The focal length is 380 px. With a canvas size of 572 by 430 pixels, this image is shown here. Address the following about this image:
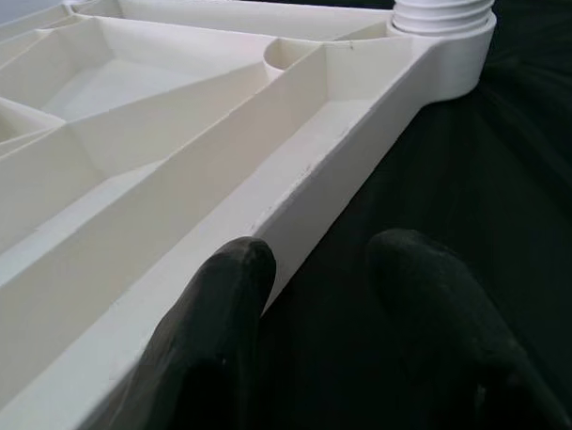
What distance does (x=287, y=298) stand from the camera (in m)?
0.129

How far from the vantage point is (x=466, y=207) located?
0.156 m

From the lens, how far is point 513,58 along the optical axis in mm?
247

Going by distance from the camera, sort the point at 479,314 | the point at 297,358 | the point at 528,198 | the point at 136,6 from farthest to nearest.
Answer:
the point at 136,6, the point at 528,198, the point at 297,358, the point at 479,314

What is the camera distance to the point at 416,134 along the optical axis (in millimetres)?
199

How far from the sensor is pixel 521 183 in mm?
162

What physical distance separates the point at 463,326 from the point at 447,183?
119mm

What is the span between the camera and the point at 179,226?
0.150 m

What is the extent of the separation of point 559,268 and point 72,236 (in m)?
0.159

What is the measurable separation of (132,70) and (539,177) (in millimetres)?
271

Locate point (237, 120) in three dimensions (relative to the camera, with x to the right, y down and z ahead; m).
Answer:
(-0.021, -0.041, 0.164)

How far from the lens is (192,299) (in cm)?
6.7

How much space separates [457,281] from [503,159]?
13.4cm

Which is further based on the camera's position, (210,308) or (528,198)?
(528,198)

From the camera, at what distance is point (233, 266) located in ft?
0.239

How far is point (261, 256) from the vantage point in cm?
8.6

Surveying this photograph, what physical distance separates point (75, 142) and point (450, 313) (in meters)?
0.170

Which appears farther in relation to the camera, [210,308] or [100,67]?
[100,67]

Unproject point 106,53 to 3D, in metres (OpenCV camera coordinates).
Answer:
(-0.142, -0.128, 0.299)

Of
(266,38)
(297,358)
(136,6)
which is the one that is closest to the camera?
(297,358)

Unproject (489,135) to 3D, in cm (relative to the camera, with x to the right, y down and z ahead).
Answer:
(10.3, -4.0, 19.0)

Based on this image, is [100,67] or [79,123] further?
[100,67]

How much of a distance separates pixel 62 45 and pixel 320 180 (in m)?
0.255
